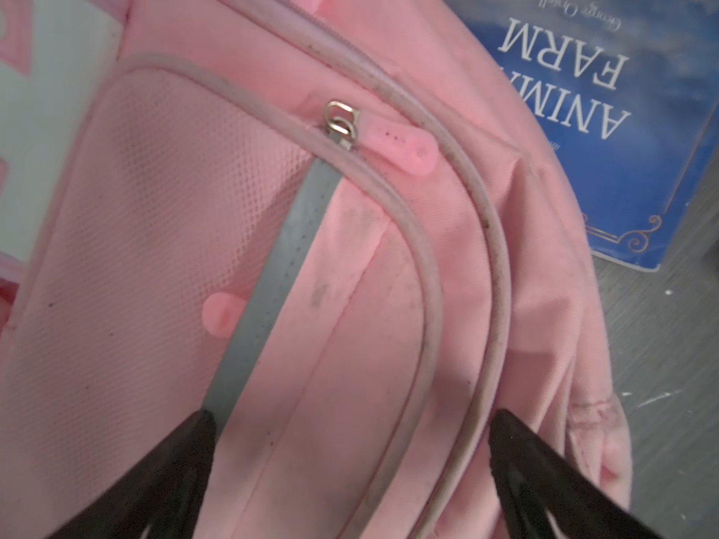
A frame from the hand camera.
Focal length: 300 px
Question: Estimate depth: the grey reflective strip located at [274, 261]. No need to be exact.
Answer: 9 cm or so.

Question: Any idea how far the grey reflective strip located at [274, 261] is from the point at [557, 201]? No need to be exact.
Answer: It's about 10 cm.

Question: Of the two, the point at [557, 201] and the point at [601, 152], which one is farther back?
Answer: My answer is the point at [601, 152].

Question: How far is the point at [382, 189] located from the point at [601, 152]? No need to be exact.
Answer: Roughly 12 cm in a straight line.

Question: Along the viewing direction, how far away is the point at [434, 300]? No need to be exact.
Answer: Looks like 10 cm.

Question: Which is closer to where the photo was taken from, the point at [525, 37] or the point at [65, 65]?
Answer: That's the point at [65, 65].

